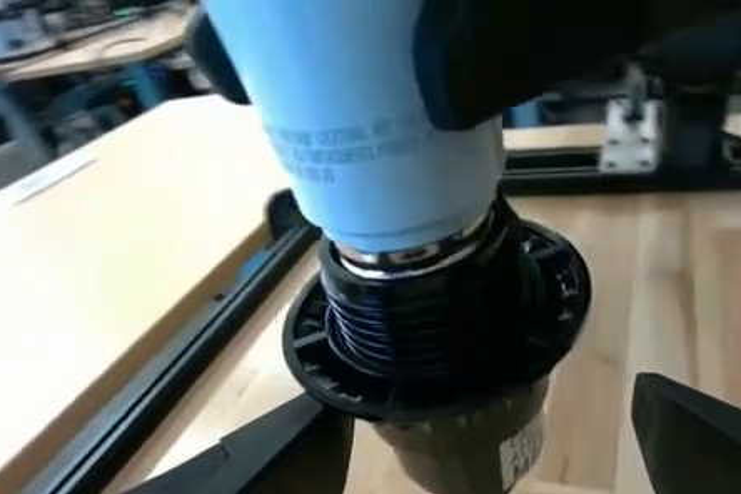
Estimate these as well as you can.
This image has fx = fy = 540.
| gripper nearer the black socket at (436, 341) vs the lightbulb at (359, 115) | the black socket |
